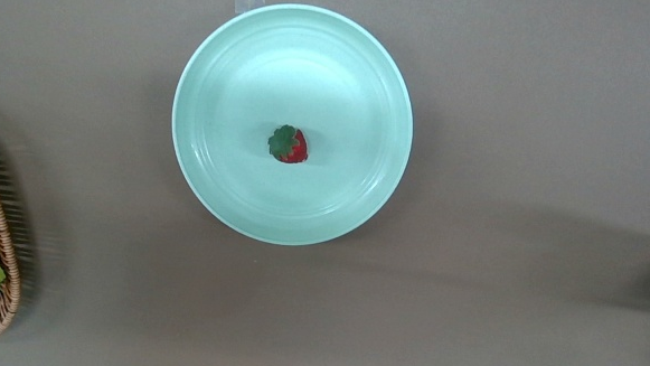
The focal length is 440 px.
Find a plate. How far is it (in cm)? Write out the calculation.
Location: (237, 93)
Edge pixels: (183, 70), (400, 179)
Size in pixels = sqrt((400 - 183)^2 + (179 - 70)^2) = 243 px
Physical size ≈ 19.8 cm
Depth = focal length * physical size / size in pixels = 440 * 19.8 / 243 = 35.9 cm
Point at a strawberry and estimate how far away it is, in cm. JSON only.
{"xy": [289, 146], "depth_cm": 35.5}
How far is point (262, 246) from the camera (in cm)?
42.8
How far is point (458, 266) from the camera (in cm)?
43.4
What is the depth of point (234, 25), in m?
0.324
